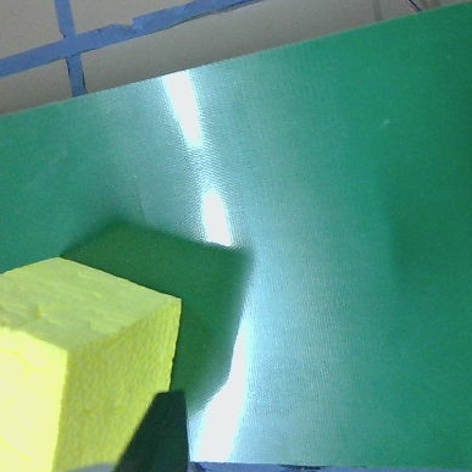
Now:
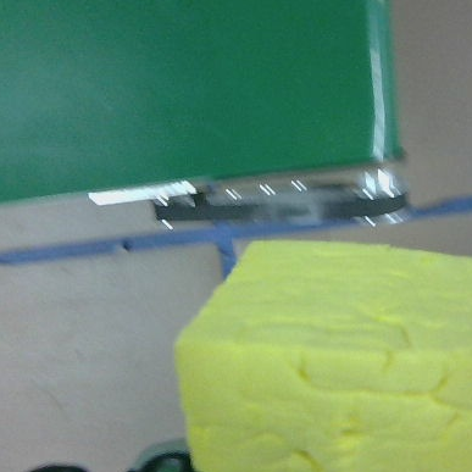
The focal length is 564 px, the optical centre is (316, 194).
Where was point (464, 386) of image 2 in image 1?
moved
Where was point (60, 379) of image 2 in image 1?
out of view
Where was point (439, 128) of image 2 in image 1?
out of view
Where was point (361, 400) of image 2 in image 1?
moved
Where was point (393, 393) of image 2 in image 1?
moved
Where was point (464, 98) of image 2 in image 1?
out of view
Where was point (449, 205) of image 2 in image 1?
out of view
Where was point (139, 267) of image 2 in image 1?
out of view
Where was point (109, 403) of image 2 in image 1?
out of view
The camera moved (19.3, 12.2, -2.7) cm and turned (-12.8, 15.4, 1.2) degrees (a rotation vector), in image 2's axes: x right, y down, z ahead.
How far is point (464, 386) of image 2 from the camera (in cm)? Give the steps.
Match in image 1: it moved, so can't triangulate
Depth by eye ≈ 8.7 cm
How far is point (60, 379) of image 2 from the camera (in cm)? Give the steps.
Match in image 1: out of view, so can't triangulate
Depth by eye ≈ 39.8 cm
